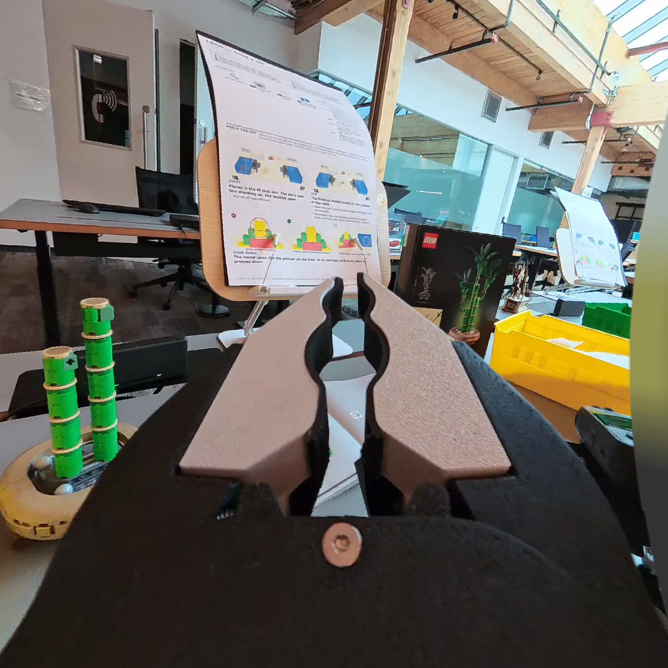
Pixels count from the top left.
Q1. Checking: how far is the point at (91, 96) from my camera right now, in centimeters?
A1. about 327.0cm

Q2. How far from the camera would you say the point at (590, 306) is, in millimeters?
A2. about 850mm

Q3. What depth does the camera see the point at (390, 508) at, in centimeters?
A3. about 33.9cm

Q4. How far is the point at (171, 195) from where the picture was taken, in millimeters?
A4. about 2635mm

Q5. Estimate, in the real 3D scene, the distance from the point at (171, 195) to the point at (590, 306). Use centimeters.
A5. about 281.9cm

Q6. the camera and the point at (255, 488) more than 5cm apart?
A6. yes

